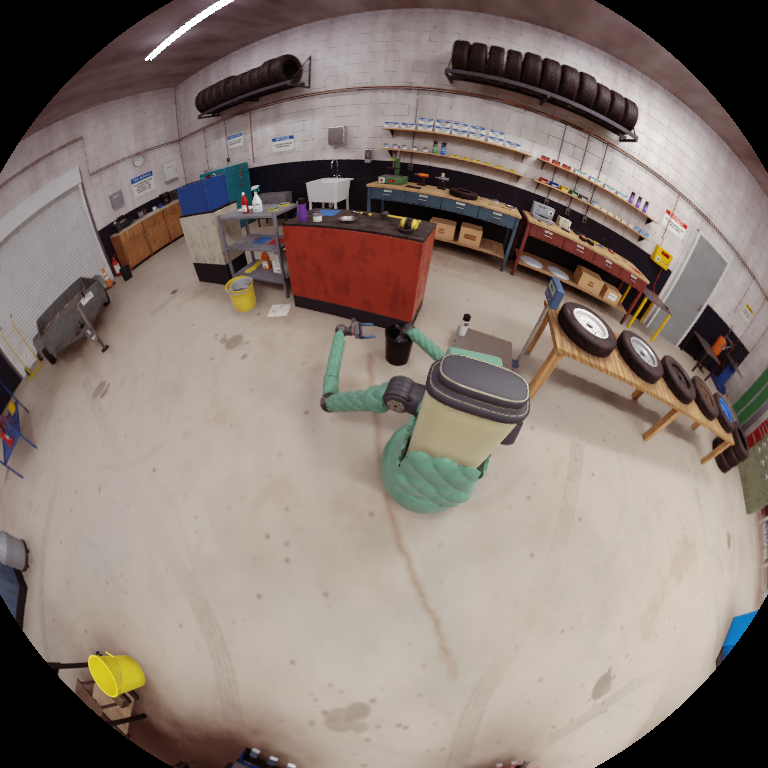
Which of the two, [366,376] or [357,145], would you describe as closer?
[366,376]

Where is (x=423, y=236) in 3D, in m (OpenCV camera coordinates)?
(0.270, -1.008, 1.598)

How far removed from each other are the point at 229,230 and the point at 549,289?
3.15m

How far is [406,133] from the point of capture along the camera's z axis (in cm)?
261.8

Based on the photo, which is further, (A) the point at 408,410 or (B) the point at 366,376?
(B) the point at 366,376

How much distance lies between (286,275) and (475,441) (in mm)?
2468

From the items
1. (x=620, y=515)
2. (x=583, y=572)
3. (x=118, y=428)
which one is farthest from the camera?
(x=118, y=428)

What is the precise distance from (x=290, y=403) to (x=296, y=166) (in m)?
4.46

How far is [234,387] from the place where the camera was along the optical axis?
1770mm

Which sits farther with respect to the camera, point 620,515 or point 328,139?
point 328,139

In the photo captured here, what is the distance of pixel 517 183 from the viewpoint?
2679 mm

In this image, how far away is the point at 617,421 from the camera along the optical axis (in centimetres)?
176.4

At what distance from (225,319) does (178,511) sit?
1844mm

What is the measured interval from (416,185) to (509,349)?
2.80 metres

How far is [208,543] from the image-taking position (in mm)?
1081

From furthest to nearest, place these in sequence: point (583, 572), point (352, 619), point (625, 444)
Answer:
point (625, 444)
point (583, 572)
point (352, 619)

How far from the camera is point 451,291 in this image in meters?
2.74

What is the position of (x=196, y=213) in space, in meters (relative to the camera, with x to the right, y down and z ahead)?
(-2.066, -1.879, 1.954)

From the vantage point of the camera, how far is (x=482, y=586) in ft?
3.47

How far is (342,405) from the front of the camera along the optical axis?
1349mm

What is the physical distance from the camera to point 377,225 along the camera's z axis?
1694mm

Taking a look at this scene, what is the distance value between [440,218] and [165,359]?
12.715ft

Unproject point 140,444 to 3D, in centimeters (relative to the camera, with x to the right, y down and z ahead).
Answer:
(-186.4, 46.3, 137.1)
